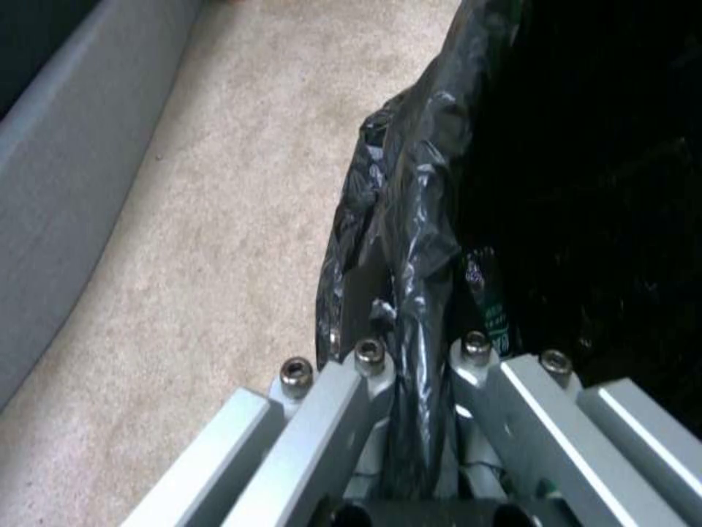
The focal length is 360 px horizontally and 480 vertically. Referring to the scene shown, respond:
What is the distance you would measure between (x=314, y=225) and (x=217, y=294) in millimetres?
157

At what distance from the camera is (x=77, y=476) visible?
0.43m

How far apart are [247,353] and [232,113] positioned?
0.41 m

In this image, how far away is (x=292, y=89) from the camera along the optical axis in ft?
2.26

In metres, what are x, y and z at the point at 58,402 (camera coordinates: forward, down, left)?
(0.483, 0.140, 0.400)

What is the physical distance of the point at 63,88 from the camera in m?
0.53

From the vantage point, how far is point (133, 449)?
42.8 centimetres

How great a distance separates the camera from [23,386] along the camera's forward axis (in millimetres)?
509

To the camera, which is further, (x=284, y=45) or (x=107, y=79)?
(x=284, y=45)

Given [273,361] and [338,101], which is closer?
[273,361]

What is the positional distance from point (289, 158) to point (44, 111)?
354 mm

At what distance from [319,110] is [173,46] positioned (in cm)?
40.2

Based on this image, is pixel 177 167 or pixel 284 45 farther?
pixel 284 45

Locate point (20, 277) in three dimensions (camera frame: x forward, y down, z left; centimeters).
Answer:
(48.4, 1.1, 45.5)

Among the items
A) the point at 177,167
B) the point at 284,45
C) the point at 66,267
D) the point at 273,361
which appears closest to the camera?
the point at 273,361

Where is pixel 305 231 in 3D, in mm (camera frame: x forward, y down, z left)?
(523, -38, 66)

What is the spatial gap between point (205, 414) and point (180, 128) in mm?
474

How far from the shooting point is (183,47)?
2.723 ft

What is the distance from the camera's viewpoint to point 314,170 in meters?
0.58

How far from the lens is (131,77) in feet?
2.18

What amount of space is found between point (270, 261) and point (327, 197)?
0.11 metres

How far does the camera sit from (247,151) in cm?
63.4

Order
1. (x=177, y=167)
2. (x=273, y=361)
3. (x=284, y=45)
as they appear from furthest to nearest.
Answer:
1. (x=284, y=45)
2. (x=177, y=167)
3. (x=273, y=361)
